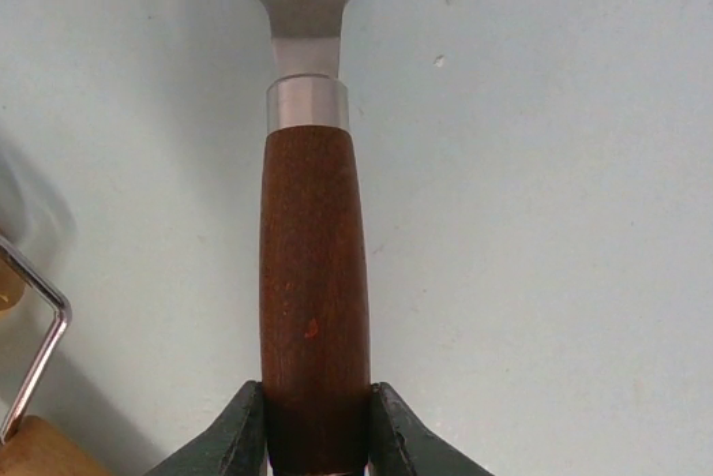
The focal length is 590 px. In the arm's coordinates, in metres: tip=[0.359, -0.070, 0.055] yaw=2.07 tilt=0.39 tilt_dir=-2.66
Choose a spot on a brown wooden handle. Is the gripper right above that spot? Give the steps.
Brown wooden handle: at (314, 291)
Spot straight below the gripper: (318, 393)
Error right in the picture ~ -0.001 m
Error up in the picture ~ 0.032 m
Picture right, in the arm's axes = (cos(yaw), sin(yaw)) = (cos(2.07), sin(2.07)) = (-0.479, 0.878)
Picture up, in the arm's axes = (-sin(yaw), cos(yaw)) = (-0.878, -0.479)
Move = error right * picture right + error up * picture up = -0.001 * (-0.479, 0.878) + 0.032 * (-0.878, -0.479) = (-0.028, -0.016) m
New position = tip + move = (0.359, -0.070) + (-0.028, -0.016) = (0.331, -0.086) m
Distance to move = sqrt((-0.028)**2 + (-0.016)**2) = 0.032 m
Lined up (within 0.02 m)? 0.032 >= 0.02, so no
